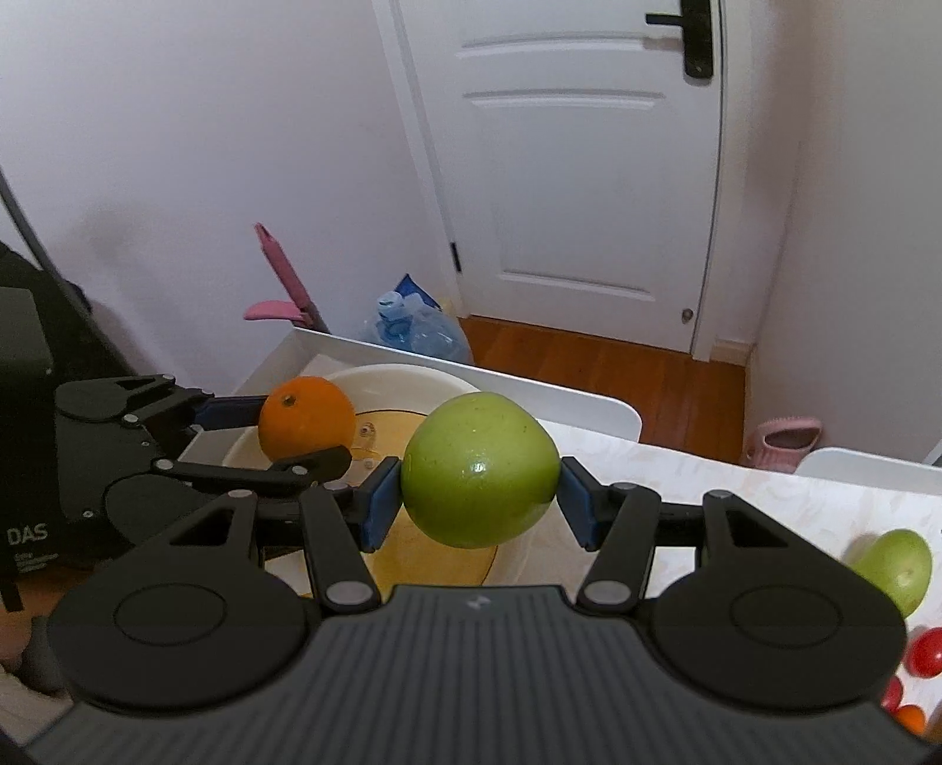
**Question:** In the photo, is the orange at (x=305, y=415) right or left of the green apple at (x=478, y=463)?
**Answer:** left

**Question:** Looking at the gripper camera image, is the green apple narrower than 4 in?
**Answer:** Yes.

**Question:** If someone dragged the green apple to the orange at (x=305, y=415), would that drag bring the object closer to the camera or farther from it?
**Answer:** farther

